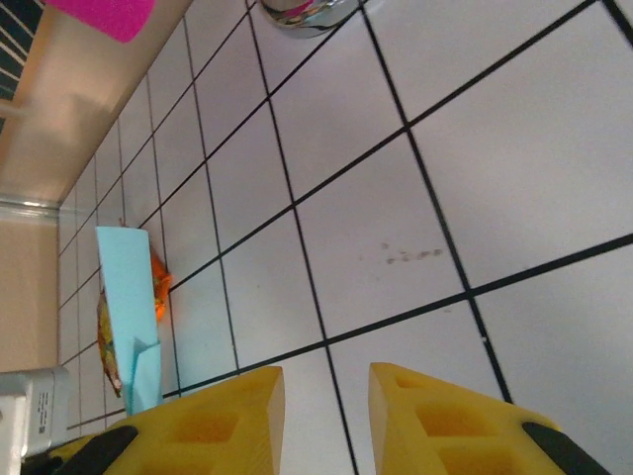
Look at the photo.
Q: what is distance of point (426, 194) to the camera
A: 21.3 centimeters.
Q: Which object has the greater depth, point (464, 336) or point (608, 257)?
A: Point (464, 336).
Q: How far are point (406, 347) and point (405, 312) from each other?
A: 1.9 centimeters.
Q: How much distance separates the camera from point (405, 312)?
A: 21.5 centimeters.
Q: What is the depth value of point (406, 347)?
A: 21.2 centimeters.
Q: What depth does the camera see point (101, 284) at?
A: 55.1 centimeters.
Q: Tell me if point (219, 185) is beyond 50 centimeters from the camera. Return a boolean.
A: False
Q: how far is point (608, 257) from point (101, 284) in real life
A: 58.2 centimeters.
